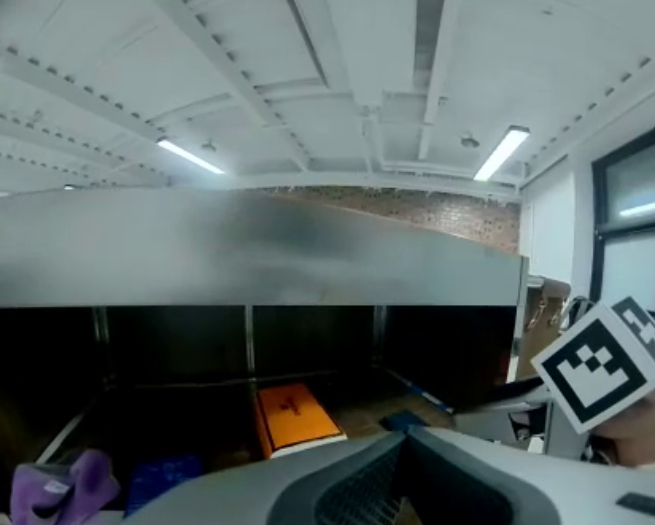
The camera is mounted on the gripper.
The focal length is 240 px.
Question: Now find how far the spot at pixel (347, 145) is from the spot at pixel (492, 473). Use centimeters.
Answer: The distance is about 372.4 cm.

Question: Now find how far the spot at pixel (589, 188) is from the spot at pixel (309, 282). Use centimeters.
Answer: The distance is about 346.2 cm.

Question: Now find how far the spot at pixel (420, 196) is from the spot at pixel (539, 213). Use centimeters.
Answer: The distance is about 178.6 cm.

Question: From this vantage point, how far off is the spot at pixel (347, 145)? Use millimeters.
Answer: Its depth is about 3352 mm.

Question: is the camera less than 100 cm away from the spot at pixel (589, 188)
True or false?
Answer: False

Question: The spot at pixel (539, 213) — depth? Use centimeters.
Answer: The spot at pixel (539, 213) sits about 253.4 cm away.

